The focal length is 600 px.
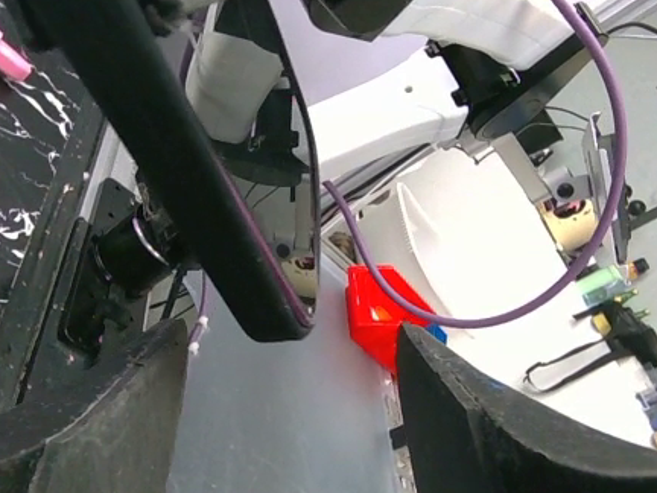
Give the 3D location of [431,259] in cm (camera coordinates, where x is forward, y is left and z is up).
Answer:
(139.1, -23.5, -3.1)

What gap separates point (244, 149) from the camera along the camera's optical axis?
14.1 cm

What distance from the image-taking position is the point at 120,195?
1.881 ft

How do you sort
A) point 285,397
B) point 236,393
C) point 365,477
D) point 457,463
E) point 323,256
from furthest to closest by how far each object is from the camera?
point 323,256
point 365,477
point 285,397
point 236,393
point 457,463

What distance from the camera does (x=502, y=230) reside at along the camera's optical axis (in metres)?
2.815

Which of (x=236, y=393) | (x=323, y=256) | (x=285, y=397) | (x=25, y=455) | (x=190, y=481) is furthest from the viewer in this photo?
(x=323, y=256)

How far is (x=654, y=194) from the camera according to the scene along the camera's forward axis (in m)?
2.797

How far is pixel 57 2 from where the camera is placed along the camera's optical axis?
6.6 centimetres

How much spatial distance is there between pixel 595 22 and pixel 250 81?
0.367 m

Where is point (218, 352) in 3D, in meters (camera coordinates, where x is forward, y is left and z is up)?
(0.585, 0.110, -0.105)

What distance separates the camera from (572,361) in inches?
93.77

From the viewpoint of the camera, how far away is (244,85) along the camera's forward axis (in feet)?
0.476

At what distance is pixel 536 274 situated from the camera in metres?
2.672

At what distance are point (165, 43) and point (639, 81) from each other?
349.9 centimetres

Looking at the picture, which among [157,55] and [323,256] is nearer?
[157,55]

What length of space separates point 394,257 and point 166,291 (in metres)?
0.675

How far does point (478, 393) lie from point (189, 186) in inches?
2.19

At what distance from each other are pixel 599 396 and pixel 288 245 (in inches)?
96.12

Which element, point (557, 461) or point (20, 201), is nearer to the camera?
point (557, 461)

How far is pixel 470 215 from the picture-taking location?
283.3cm

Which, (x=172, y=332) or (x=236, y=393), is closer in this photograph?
(x=172, y=332)

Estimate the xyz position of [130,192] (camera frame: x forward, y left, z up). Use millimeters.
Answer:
(590, 199, 54)

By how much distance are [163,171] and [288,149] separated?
0.069 metres
